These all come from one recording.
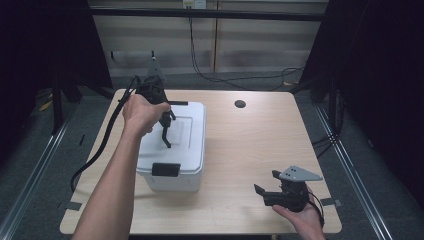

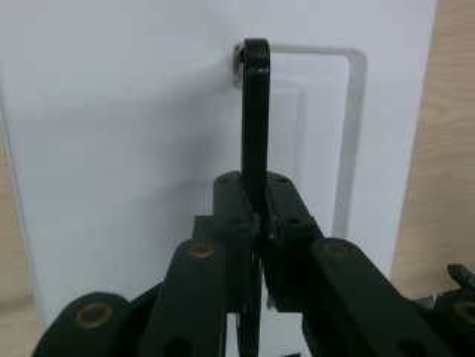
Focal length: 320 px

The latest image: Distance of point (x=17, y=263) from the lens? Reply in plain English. It's roughly 26.5 cm from the lens.
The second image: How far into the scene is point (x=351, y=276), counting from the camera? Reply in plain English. That's 6.6 cm.
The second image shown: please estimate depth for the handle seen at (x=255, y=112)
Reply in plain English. The depth is 9.2 cm.
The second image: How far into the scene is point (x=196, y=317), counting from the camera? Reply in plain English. 5.4 cm.
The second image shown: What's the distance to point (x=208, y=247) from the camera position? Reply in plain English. 7.4 cm.
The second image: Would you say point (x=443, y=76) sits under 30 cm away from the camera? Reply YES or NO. NO
